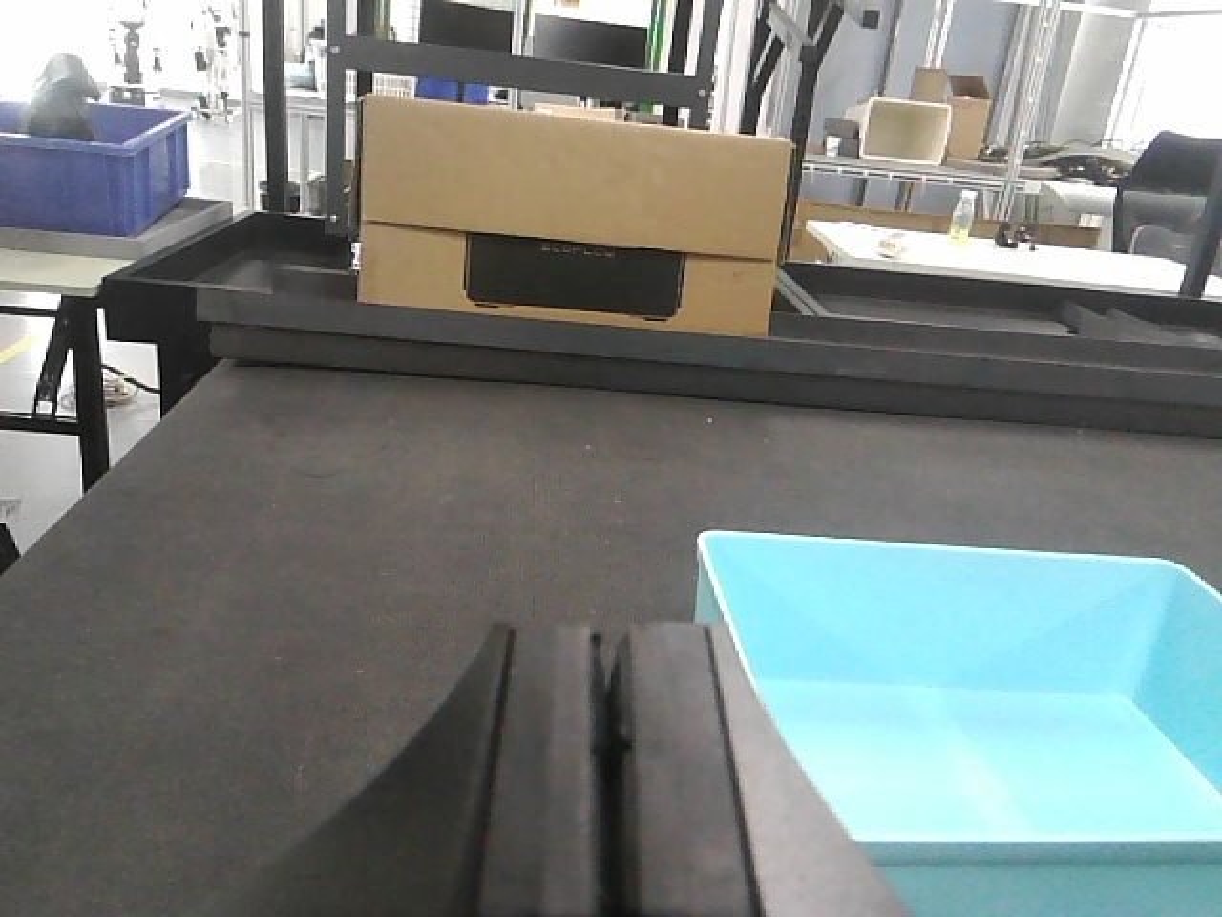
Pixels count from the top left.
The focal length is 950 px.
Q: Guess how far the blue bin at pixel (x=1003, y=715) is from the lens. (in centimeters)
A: 56.2
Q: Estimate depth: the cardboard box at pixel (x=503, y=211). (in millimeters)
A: 1021
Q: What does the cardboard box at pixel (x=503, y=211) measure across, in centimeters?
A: 21.2
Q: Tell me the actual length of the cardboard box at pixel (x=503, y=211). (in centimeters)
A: 45.4
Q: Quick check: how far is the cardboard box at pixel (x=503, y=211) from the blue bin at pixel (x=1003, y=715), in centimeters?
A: 69.4
